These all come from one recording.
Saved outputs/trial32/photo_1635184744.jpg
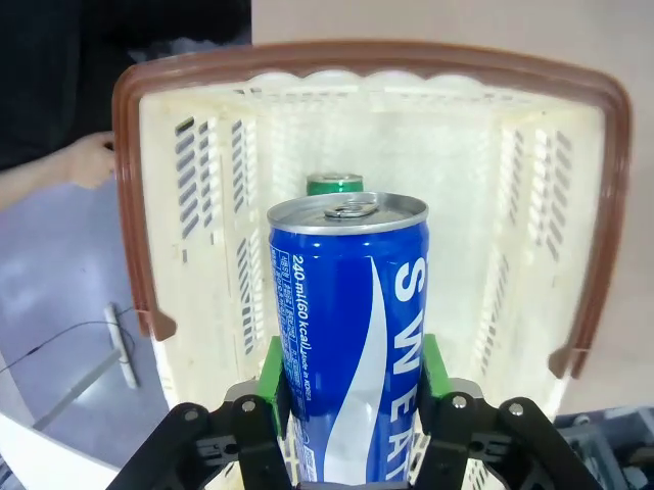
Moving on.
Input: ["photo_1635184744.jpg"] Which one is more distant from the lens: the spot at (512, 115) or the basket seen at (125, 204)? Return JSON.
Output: {"estimate": "spot at (512, 115)"}
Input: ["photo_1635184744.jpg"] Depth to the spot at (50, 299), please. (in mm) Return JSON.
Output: {"estimate_mm": 1627}
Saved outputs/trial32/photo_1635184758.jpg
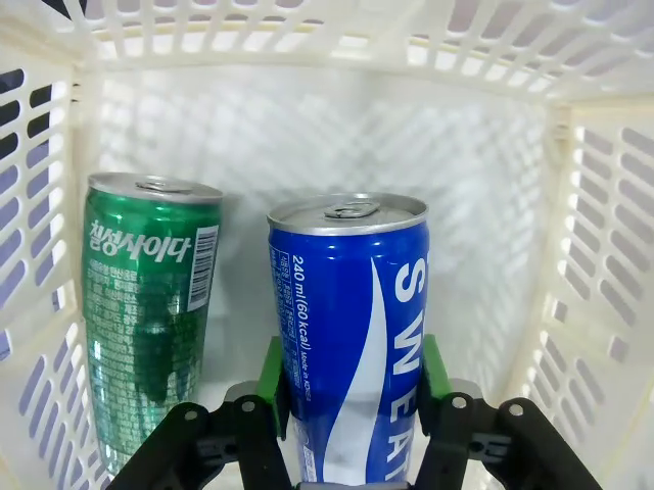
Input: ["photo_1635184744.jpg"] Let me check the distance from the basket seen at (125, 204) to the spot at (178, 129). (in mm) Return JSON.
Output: {"estimate_mm": 61}
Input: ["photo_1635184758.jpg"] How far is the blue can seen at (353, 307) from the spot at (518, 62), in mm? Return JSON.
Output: {"estimate_mm": 108}
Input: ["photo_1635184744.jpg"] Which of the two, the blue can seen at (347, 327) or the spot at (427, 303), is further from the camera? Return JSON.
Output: {"estimate": "spot at (427, 303)"}
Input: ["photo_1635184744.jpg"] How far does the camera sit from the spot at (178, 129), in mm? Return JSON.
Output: {"estimate_mm": 208}
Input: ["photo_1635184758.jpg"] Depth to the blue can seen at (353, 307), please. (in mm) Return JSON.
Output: {"estimate_mm": 98}
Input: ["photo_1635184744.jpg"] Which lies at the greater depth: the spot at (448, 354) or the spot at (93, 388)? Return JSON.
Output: {"estimate": "spot at (93, 388)"}
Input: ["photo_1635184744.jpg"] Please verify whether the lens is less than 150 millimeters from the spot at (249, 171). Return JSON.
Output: {"estimate": false}
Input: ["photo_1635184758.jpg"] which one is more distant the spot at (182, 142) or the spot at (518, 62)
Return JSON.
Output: {"estimate": "spot at (182, 142)"}
